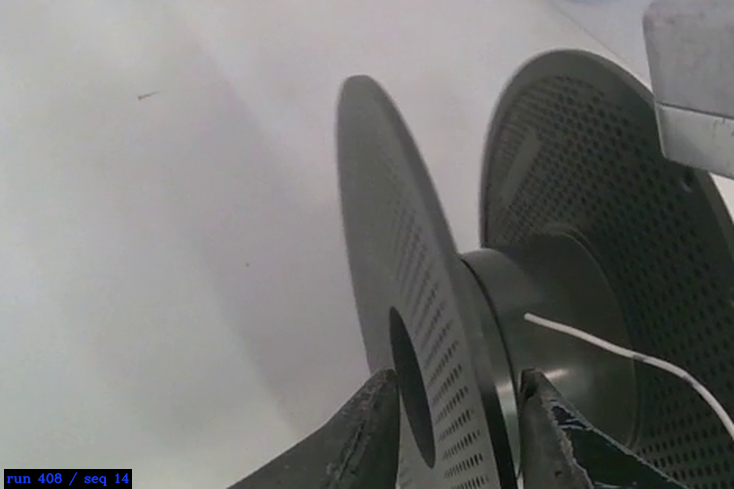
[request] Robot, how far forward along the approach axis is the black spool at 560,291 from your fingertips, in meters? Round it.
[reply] Approx. 0.04 m.
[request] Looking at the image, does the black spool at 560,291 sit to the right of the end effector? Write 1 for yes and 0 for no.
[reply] 1
